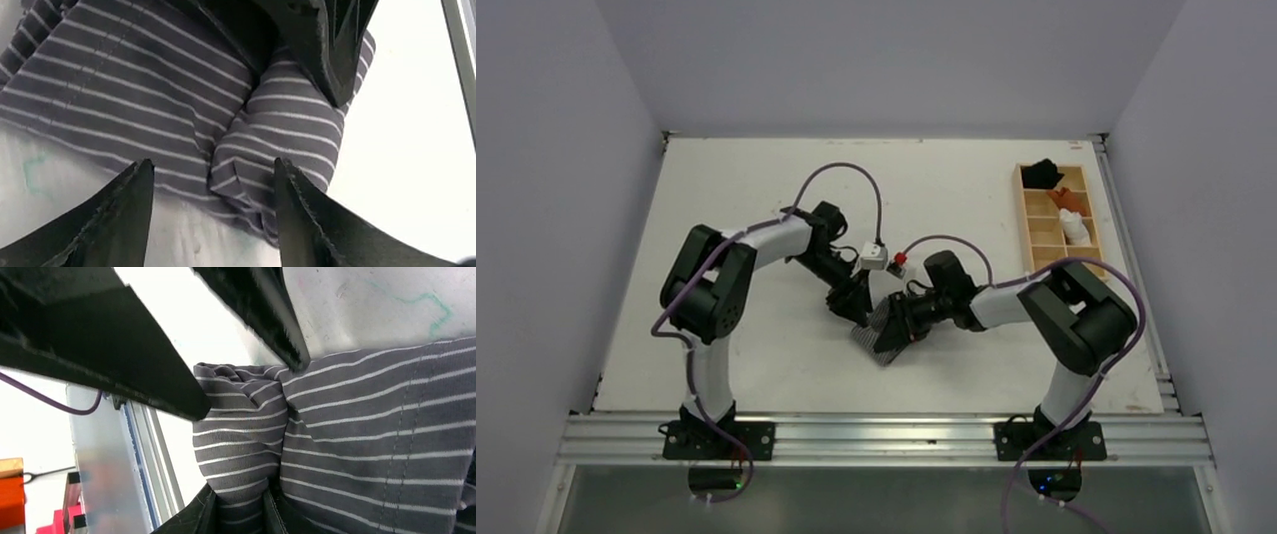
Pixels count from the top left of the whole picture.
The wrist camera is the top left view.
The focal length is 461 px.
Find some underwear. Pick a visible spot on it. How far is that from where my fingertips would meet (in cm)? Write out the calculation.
Where the fingertips would meet: at (215, 165), depth ≈ 14.8 cm
Underwear: at (151, 86), depth ≈ 16.9 cm
Ahead = object depth - fingertip depth = 16.9 - 14.8 = 2.1 cm
Right of the fingertips ≈ -2.5 cm
Down from the fingertips ≈ -2.6 cm
Total distance = √(ahead² + right² + down²) = √(2.1² + (-2.5)² + (-2.6)²) = 4.2 cm
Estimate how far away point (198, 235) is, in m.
0.182
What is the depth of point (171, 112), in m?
0.171
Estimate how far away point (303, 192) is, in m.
0.111
